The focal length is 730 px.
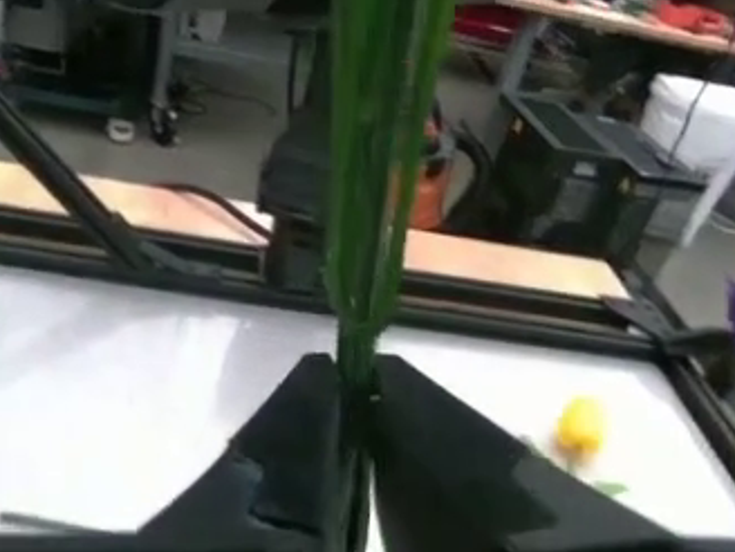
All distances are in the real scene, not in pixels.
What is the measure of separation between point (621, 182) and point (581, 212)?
5.46 inches

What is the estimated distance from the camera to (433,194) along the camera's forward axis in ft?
7.310

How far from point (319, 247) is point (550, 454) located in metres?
0.245

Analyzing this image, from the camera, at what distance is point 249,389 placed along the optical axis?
21.52 inches

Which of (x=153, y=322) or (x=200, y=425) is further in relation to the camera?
(x=153, y=322)

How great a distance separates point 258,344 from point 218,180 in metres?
1.959

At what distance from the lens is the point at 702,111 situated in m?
2.667

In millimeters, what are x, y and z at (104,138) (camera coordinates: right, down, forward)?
(-956, -500, 2526)

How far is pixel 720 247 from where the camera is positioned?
10.270 ft

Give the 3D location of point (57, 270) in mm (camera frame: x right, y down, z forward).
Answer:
(-265, -5, 593)

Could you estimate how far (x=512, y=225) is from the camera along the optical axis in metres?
2.377

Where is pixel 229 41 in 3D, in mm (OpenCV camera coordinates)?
(-539, -910, 2750)

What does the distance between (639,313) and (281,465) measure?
0.738 meters

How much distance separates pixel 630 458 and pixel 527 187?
5.836 ft

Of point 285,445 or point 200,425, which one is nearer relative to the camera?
point 285,445

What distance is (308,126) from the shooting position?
0.544 meters

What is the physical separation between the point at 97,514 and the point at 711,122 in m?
2.748

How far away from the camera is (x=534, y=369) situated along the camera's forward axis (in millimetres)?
660

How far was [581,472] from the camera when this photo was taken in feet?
1.867

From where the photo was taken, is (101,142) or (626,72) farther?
(626,72)

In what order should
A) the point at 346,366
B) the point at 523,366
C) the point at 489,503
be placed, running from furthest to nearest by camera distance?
the point at 523,366 → the point at 346,366 → the point at 489,503

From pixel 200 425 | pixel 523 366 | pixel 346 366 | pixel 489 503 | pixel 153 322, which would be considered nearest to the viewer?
pixel 489 503

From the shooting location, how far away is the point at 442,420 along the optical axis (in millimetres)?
82
